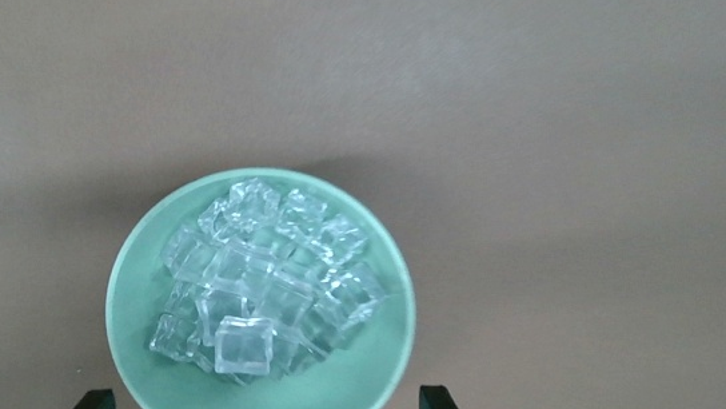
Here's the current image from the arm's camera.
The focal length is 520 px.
> Does a rightward nudge carry the ice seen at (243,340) toward the centre or away from the centre of the image?
Toward the centre
> With sorted(objs, key=lambda o: o.x), would the ice appear before or after a detection at the image's centre column?
Before
